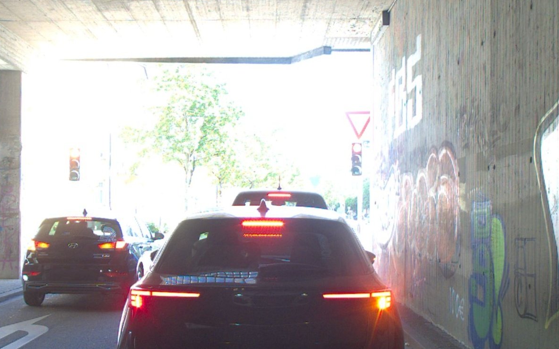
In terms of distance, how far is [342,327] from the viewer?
4335 millimetres

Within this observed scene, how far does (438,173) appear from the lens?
32.5 feet

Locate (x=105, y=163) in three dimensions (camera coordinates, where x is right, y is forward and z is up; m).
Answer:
(-13.57, 59.98, 0.81)

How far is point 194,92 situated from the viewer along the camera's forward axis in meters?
55.5

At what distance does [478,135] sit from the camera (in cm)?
801

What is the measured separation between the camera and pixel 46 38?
15405 millimetres

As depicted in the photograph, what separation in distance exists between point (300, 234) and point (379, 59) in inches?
428

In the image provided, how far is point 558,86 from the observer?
5.86 metres

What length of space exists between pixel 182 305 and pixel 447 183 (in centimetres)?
569

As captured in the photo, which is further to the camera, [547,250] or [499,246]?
[499,246]

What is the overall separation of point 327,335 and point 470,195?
4.54 metres

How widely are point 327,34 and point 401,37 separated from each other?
3.05 metres

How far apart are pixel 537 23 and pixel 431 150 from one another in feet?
13.4

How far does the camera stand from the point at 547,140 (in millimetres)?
6036

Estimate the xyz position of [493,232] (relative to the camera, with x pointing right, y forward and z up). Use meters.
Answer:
(2.10, 7.47, -0.55)

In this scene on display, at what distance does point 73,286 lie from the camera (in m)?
11.4

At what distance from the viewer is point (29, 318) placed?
10.9 meters

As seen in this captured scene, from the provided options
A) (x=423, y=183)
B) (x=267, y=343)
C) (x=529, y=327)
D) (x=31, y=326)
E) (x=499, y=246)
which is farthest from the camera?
(x=423, y=183)

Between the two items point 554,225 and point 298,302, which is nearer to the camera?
point 298,302

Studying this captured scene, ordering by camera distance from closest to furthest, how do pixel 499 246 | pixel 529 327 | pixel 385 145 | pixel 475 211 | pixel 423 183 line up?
1. pixel 529 327
2. pixel 499 246
3. pixel 475 211
4. pixel 423 183
5. pixel 385 145

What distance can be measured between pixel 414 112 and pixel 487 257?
13.9 ft

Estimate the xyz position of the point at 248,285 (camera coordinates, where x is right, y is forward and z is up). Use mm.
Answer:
(-176, 4311, -598)

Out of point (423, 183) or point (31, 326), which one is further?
point (423, 183)
